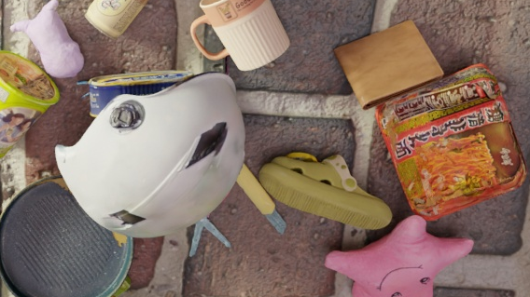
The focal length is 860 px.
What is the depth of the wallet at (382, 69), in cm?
114.7
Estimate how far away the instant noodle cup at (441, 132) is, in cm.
116.8
